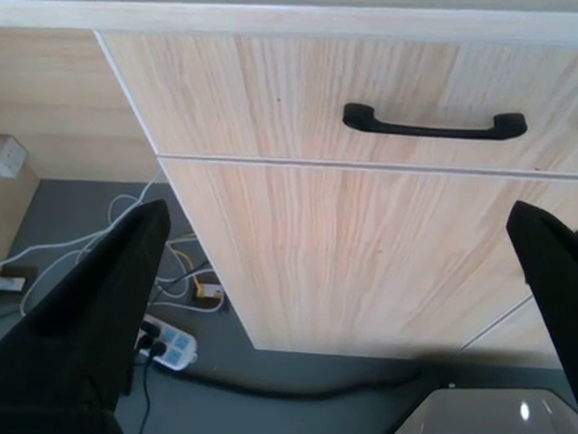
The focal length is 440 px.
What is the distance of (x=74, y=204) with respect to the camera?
1.160 m

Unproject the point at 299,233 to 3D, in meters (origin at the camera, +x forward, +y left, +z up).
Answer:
(0.478, -0.011, -0.018)

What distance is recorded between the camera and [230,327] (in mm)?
1013

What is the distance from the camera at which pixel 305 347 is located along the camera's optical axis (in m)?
0.904

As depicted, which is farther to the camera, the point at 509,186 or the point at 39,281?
the point at 39,281

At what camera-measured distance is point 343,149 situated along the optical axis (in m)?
0.351

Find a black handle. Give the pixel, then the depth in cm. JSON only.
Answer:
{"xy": [435, 131], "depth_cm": 30.6}

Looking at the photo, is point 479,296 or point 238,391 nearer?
point 479,296

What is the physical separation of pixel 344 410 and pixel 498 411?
0.314 m

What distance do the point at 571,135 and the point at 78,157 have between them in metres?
1.082

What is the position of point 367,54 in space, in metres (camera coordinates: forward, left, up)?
(0.271, -0.048, 0.100)

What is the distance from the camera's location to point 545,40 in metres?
0.250

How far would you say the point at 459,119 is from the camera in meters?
0.312

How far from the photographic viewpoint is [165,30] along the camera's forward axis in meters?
0.265

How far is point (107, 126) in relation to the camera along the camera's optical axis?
1.003m

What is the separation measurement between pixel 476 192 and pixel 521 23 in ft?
0.575

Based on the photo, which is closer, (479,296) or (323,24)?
(323,24)

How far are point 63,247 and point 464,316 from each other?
93.7 centimetres
